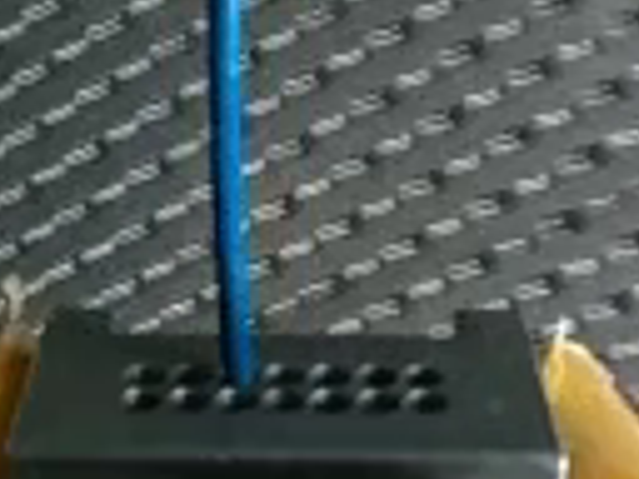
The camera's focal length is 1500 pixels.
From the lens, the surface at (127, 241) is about 455 millimetres away.
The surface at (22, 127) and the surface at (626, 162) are 177 millimetres apart.
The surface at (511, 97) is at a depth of 410 millimetres.
